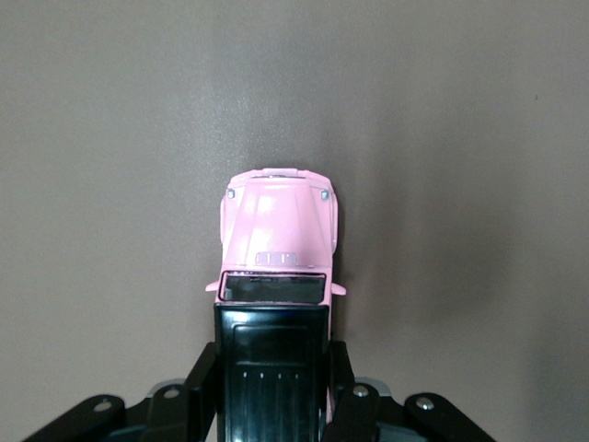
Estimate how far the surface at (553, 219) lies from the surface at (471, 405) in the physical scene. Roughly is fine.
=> ~10 cm.
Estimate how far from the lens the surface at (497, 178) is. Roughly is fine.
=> ~17 cm.
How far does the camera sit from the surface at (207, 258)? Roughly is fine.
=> ~18 cm.
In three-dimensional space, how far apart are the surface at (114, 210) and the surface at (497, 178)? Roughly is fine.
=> ~19 cm.
